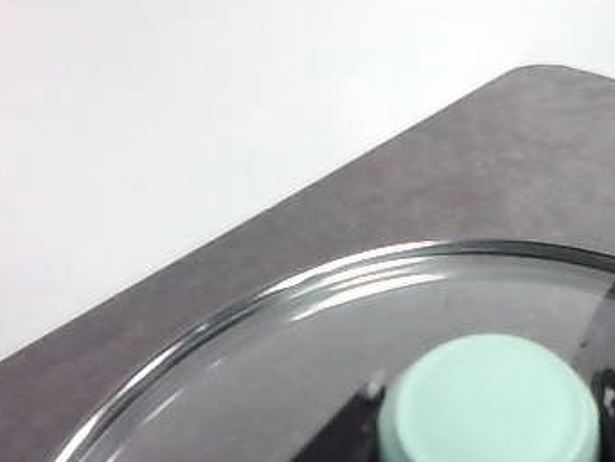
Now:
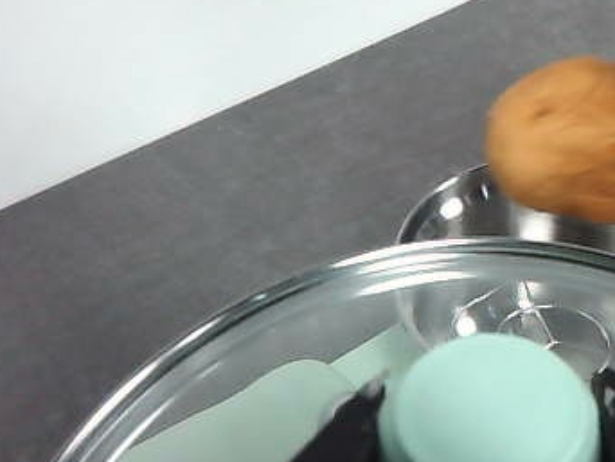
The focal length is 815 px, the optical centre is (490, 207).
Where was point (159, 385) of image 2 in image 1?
moved
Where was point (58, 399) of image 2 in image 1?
out of view
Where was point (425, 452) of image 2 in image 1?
moved
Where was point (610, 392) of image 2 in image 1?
on the gripper
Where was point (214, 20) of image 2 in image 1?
out of view
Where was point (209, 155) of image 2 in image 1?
out of view
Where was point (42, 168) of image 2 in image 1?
out of view
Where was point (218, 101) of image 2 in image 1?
out of view
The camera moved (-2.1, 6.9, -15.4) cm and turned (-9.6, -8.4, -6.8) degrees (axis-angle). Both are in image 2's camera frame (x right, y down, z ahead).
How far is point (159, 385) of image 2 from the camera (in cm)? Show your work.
In image 1: it moved, so can't triangulate
Estimated depth ~ 16.3 cm
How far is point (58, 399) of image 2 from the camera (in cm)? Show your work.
In image 1: out of view, so can't triangulate
Estimated depth ~ 48.5 cm
